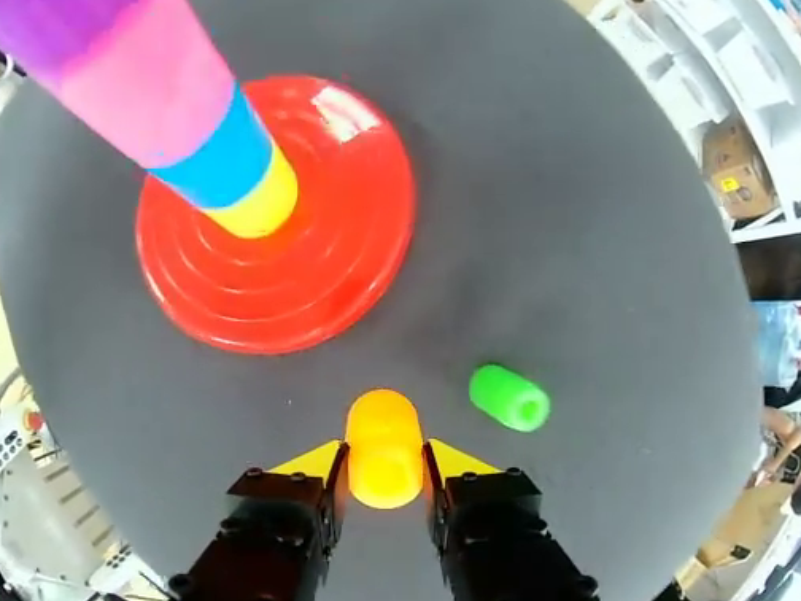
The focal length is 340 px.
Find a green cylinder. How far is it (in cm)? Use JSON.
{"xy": [510, 398], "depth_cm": 15.3}
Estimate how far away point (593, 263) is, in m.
0.207
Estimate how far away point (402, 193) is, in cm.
17.2
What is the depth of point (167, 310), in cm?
16.2
